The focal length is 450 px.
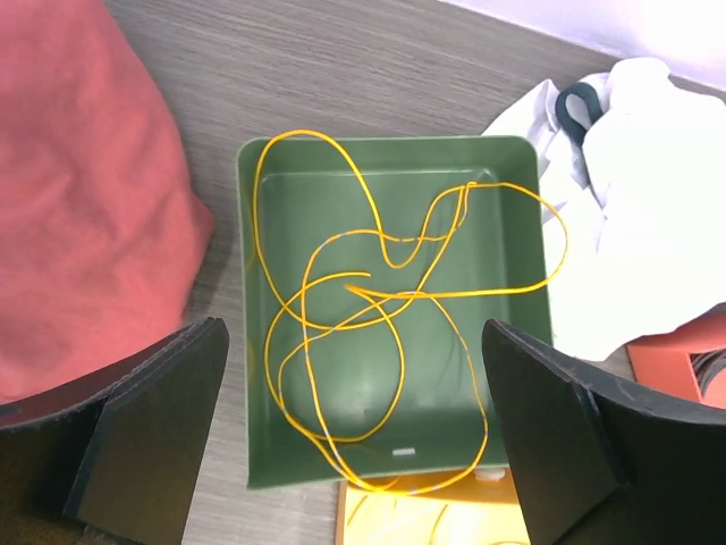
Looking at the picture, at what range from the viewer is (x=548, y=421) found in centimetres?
9.8

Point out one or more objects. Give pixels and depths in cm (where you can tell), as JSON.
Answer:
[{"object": "single yellow cable", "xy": [374, 300]}, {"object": "green tray", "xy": [516, 233], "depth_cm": 30.4}]

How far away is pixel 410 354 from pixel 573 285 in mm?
117

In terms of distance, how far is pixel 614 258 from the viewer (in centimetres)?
28.0

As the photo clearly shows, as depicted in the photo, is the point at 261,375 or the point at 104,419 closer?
the point at 104,419

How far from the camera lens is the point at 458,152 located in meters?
0.292

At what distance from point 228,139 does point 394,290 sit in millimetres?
159

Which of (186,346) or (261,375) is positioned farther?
(261,375)

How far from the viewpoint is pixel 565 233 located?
28.1 centimetres

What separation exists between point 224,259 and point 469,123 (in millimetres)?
206

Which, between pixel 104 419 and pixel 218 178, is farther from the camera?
pixel 218 178

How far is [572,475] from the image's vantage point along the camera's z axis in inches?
3.45

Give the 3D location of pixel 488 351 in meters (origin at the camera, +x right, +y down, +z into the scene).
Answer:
(0.040, 0.024, 0.142)

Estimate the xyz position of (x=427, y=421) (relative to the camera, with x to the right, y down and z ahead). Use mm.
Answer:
(44, 102, 310)

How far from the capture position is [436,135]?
0.333 m

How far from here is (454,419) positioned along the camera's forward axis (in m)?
0.310

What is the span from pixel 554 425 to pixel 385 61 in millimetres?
306

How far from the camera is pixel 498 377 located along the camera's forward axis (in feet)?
0.435
